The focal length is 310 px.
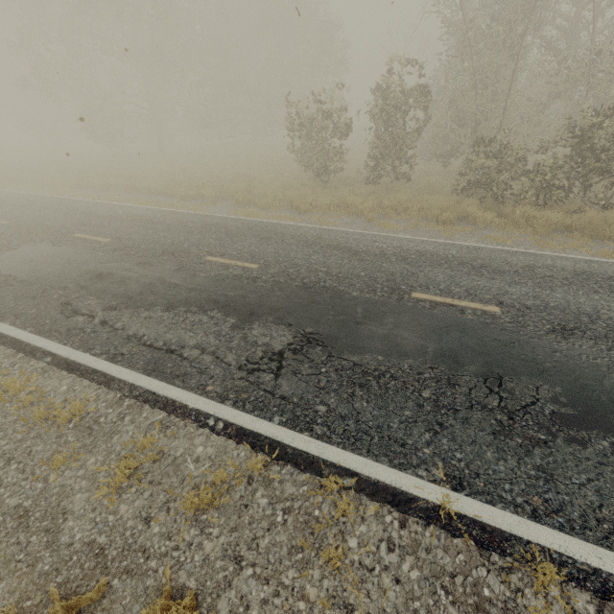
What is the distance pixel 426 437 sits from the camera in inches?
137

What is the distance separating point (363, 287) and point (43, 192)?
1886cm

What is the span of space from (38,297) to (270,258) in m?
4.88

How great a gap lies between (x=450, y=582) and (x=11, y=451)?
488 centimetres

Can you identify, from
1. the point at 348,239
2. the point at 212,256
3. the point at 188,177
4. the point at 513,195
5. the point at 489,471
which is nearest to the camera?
the point at 489,471

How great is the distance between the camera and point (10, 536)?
115 inches

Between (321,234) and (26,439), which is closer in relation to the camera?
(26,439)

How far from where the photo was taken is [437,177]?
1578 centimetres

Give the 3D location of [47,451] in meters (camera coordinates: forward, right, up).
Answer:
(3.65, -3.08, -1.72)

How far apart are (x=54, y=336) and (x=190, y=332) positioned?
2372 mm

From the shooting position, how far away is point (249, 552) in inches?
109

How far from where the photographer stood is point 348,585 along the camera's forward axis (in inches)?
101

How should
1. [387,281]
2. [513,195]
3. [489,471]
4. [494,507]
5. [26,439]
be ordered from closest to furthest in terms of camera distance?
[494,507], [489,471], [26,439], [387,281], [513,195]

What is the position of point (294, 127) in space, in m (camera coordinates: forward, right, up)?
(13.97, -0.59, 8.18)

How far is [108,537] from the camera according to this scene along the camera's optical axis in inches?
114

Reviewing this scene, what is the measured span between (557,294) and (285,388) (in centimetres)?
557

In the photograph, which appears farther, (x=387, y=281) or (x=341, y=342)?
(x=387, y=281)

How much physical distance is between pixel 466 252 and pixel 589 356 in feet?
13.1

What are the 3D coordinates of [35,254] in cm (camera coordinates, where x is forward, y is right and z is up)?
(814, -721, 139)

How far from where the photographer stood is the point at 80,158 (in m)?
25.5

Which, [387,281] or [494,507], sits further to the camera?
[387,281]

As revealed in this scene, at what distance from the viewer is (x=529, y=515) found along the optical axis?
9.27 ft

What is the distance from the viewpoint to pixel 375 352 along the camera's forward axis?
4629 mm
